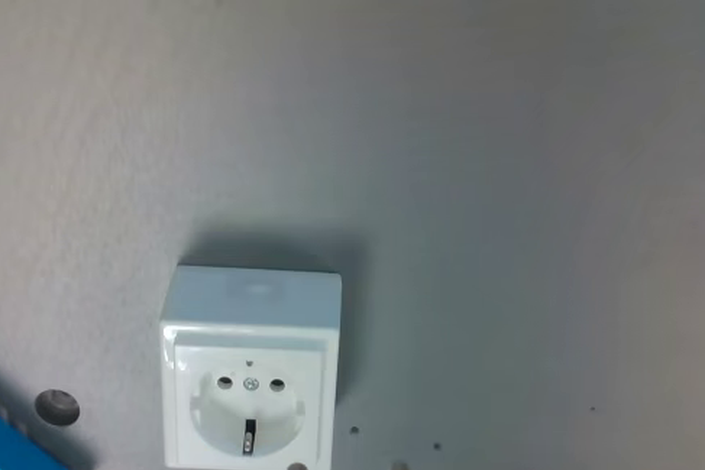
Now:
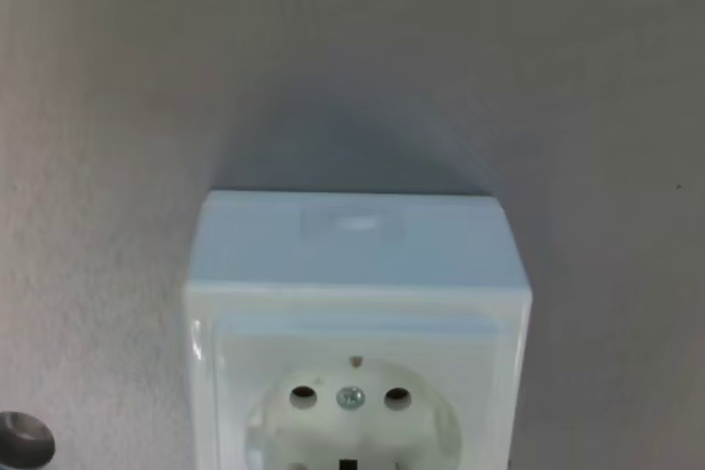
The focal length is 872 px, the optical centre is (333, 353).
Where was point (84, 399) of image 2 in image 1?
[99, 383]
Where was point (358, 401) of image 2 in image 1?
[255, 386]
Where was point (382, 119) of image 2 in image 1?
[275, 229]
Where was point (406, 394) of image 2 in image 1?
[281, 382]
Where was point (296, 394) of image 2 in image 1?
[221, 380]
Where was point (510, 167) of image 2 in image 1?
[348, 257]
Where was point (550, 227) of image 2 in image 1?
[373, 291]
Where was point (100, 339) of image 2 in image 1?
[110, 347]
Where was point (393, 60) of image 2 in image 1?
[280, 199]
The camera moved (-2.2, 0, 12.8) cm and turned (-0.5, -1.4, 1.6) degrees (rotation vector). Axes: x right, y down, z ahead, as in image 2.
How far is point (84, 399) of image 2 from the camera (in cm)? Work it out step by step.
In image 1: (99, 383)
Lens distortion: small
With the camera's turn undone = (99, 383) rotated by (0.5, 1.4, -1.6) degrees = (123, 381)
Disparity in x = 123 - 84 = 39 px
Pixels from centre = 123 - 333 = -210 px
Depth = (focal length * move right - pixels from centre * move ahead) / disparity = (872 * (-2.2) - (-210) * 12.8) / 39 = (-1918.4 - (-2688)) / 39 = 769.6 / 39 = 19.7 cm
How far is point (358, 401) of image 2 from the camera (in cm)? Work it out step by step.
In image 1: (255, 386)
Lens distortion: small
With the camera's turn undone = (255, 386) rotated by (0.5, 1.4, -1.6) degrees = (277, 380)
Disparity in x = 277 - 358 = -81 px
Pixels from centre = 277 - 333 = -56 px
Depth = (focal length * move right - pixels from centre * move ahead) / disparity = (872 * (-2.2) - (-56) * 12.8) / (-81) = (-1918.4 - (-716.8)) / (-81) = -1201.6 / (-81) = 14.8 cm
